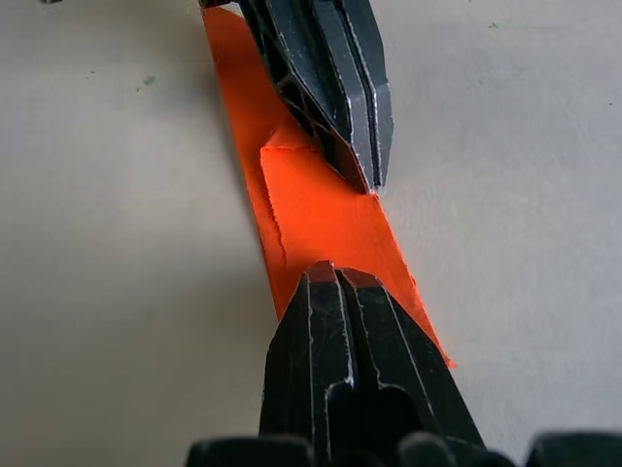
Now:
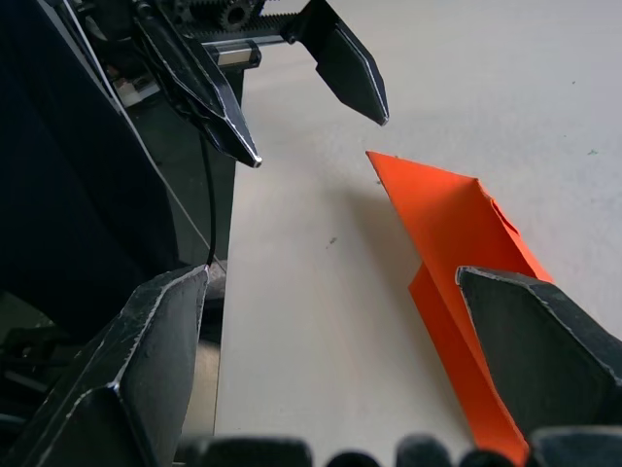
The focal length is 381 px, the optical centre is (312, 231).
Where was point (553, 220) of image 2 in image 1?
[439, 73]
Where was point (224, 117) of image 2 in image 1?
moved
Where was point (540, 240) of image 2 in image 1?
[419, 96]
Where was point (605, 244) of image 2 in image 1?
[490, 110]
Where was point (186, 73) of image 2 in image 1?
moved
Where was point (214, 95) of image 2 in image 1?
moved
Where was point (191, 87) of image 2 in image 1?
moved
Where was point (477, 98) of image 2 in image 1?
out of view
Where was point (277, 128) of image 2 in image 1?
out of view
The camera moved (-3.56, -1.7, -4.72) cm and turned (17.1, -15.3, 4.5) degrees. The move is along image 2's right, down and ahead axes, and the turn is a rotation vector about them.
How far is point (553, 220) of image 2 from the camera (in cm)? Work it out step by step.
Match in image 1: (439, 73)
Lens distortion: small
Corrected for the turn = (439, 73) rotated by (-17.1, 15.3, -4.5) degrees = (540, 170)
Shift in y = 170 - 220 = -50 px
Pixels from centre = 170 - 231 = -61 px
Depth = (focal length * move down - pixels from centre * move ahead) / shift = (381 * (-1.7) - (-61) * (-4.72)) / (-50) = (-647.7 - 287.92) / (-50) = -935.62 / (-50) = 18.7 cm
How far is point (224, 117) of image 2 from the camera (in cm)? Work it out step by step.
Match in image 1: it moved, so can't triangulate
Depth ≈ 13.1 cm
